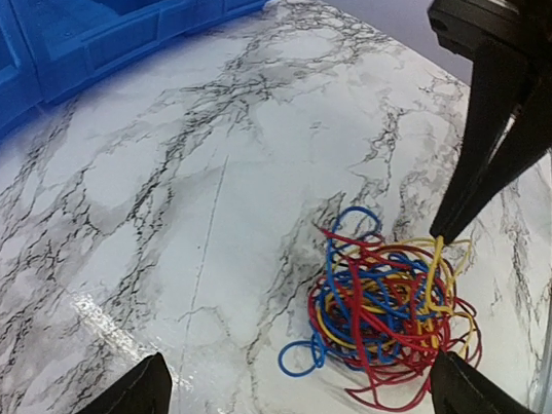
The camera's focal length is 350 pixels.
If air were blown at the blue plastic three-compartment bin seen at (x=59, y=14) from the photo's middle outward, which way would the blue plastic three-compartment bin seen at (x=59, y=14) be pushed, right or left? left
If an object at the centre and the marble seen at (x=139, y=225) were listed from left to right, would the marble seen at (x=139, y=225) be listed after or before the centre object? before
